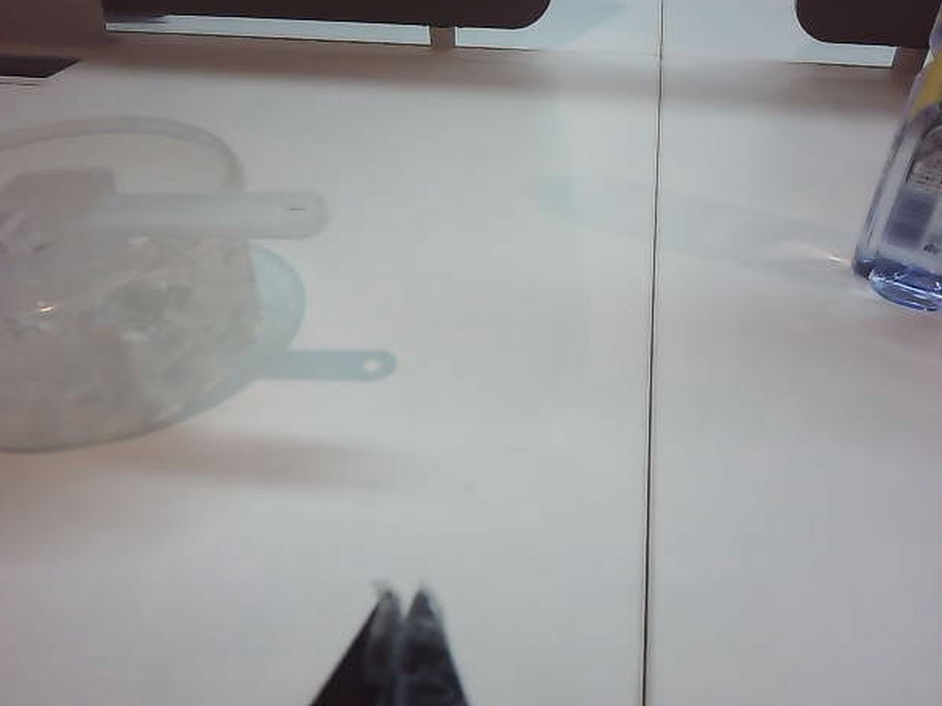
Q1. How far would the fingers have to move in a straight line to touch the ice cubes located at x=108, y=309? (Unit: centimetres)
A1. About 20.6 centimetres.

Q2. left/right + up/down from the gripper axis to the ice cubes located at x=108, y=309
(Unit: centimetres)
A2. Left 12.6 centimetres, down 4.6 centimetres.

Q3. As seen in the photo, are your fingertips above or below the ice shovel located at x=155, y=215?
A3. Below.

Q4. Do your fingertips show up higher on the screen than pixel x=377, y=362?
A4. No.

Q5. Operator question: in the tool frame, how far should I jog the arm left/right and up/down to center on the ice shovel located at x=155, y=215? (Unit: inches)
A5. Left 4.6 inches, down 0.9 inches.

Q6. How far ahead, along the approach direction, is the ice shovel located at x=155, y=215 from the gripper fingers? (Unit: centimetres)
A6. About 18.8 centimetres.

